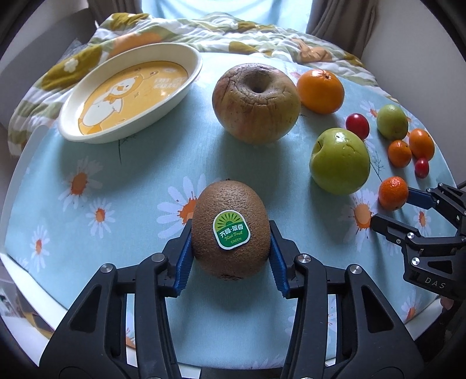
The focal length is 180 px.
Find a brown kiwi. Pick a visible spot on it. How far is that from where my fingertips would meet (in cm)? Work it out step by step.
Where the fingertips would meet: pixel (231, 225), depth ~ 13.1 cm
Brown kiwi: pixel (230, 230), depth ~ 8.9 cm
Ahead = object depth - fingertip depth = 8.9 - 13.1 = -4.2 cm
Right of the fingertips ~ 0.0 cm
Down from the fingertips ~ -0.8 cm
Straight-line distance = sqrt(ahead**2 + right**2 + down**2) = sqrt((-4.2)**2 + 0.0**2 + (-0.8)**2) = 4.3 cm
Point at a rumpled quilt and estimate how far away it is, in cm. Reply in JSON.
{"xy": [233, 35], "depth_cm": 72.1}
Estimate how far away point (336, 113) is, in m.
0.194
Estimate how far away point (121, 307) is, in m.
0.053
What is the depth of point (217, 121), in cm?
17.3
